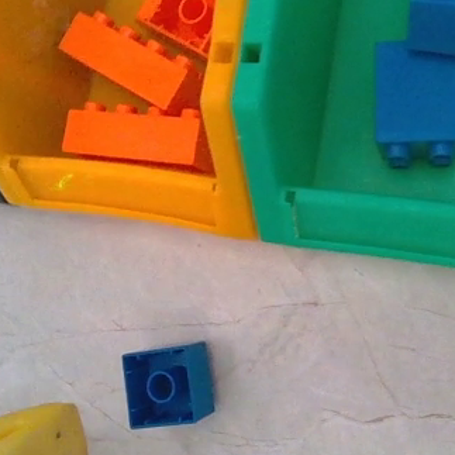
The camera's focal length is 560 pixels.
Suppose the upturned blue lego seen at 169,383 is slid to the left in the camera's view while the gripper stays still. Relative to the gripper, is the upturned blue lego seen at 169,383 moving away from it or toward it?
away from it
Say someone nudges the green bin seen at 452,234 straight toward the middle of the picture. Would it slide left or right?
left
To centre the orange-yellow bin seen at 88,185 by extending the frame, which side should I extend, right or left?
left
